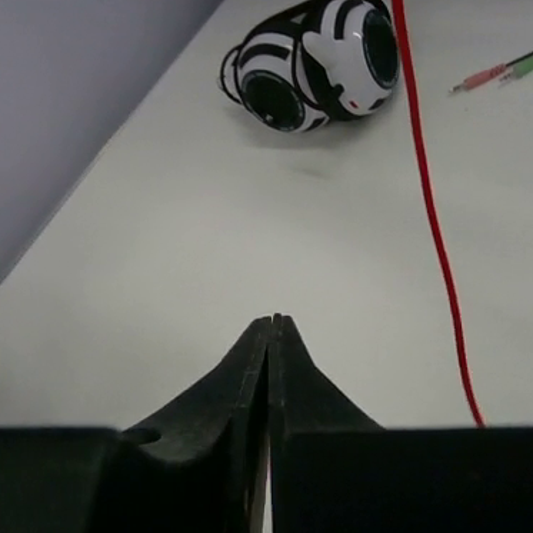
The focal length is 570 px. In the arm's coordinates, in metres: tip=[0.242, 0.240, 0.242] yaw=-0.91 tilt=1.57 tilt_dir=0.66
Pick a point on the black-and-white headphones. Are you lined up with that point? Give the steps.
Black-and-white headphones: at (316, 63)
Going straight down, the gripper lands at: (474, 526)
Offset right in the picture: about -0.032 m
Offset up in the picture: about 0.327 m
Picture right, in the arm's axes = (cos(yaw), sin(yaw)) = (cos(-0.91), sin(-0.91)) = (0.614, -0.790)
Picture up, in the arm's axes = (-sin(yaw), cos(yaw)) = (0.790, 0.614)
Move = offset right * picture right + offset up * picture up = -0.032 * (0.614, -0.790) + 0.327 * (0.790, 0.614) = (0.239, 0.226) m
New position = tip + move = (0.242, 0.240) + (0.239, 0.226) = (0.481, 0.466) m
Length of the move = sqrt(0.239^2 + 0.226^2) = 0.329 m
Lined up (within 0.02 m)? 0.329 >= 0.02, so no
